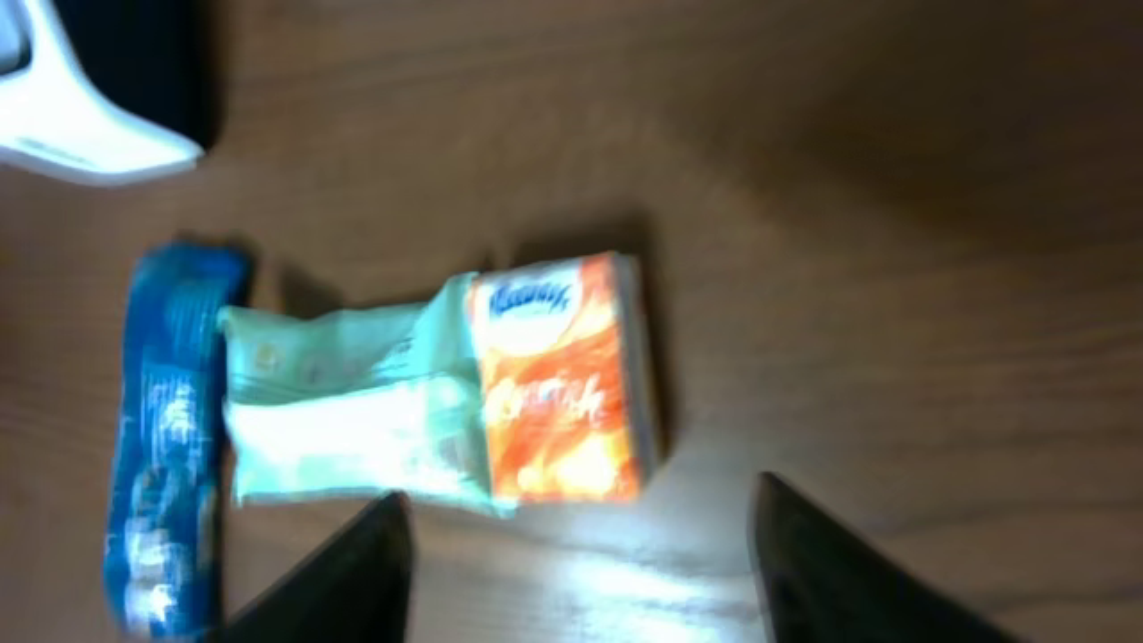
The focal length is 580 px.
[request] If this camera image were flipped horizontally twice, which side of the package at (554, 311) would the pale green wipes packet at (350, 409) be on: right or left?
[reply] Left.
[request] If you set aside whichever of the blue packet at (161, 570) and the package is farther from the camera, is the package what remains?
[reply] Yes.
[request] Scanning the picture left to right like English text, which would you reach first, the blue packet at (161, 570) or the package?
[reply] The blue packet.
[request] Would it be correct to say the package sits farther from the lens than the blue packet at (161, 570)?
[reply] No.
[request] If the image is covered over from the top downward, is the white barcode scanner hidden before the pale green wipes packet at (350, 409)?
[reply] Yes.
[request] Taking x as the pixel column, increasing rightward, which object would argmax over x return: the blue packet at (161, 570) or the pale green wipes packet at (350, 409)?
[reply] The pale green wipes packet.
